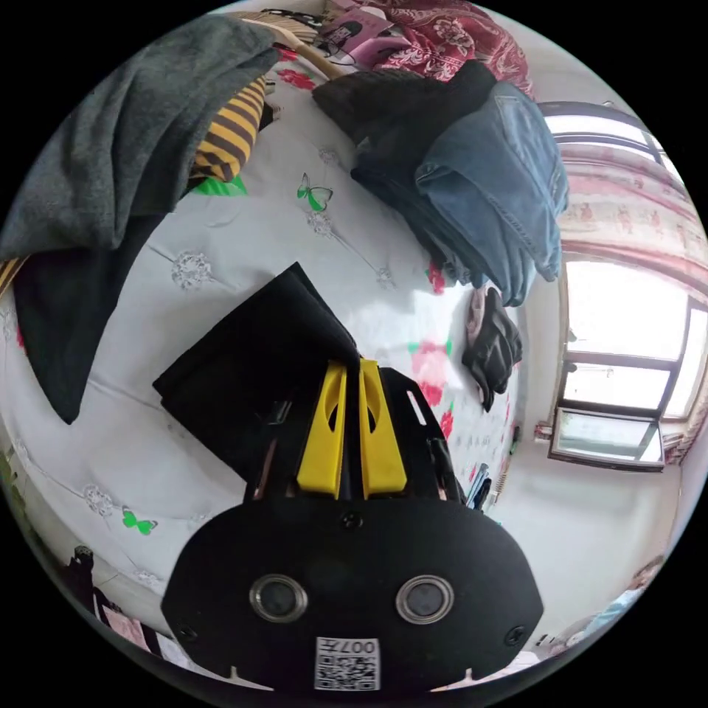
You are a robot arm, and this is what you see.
Q1. The spot at pixel column 195, row 318 or the spot at pixel column 408, row 265, farther from camera?
A1. The spot at pixel column 408, row 265.

Q2. The spot at pixel column 401, row 482 or the spot at pixel column 324, row 207, farther from camera?
A2. The spot at pixel column 324, row 207.

Q3. The spot at pixel column 185, row 290 or the spot at pixel column 399, row 265, farther from camera?
A3. The spot at pixel column 399, row 265.

Q4. Report the depth value at the spot at pixel column 470, row 468. A rough figure will do.
A4. 63 centimeters.

Q5. Can you measure the spot at pixel column 408, row 265 to the spot at pixel column 401, row 482? A rough figure will do.
A5. 32 centimeters.

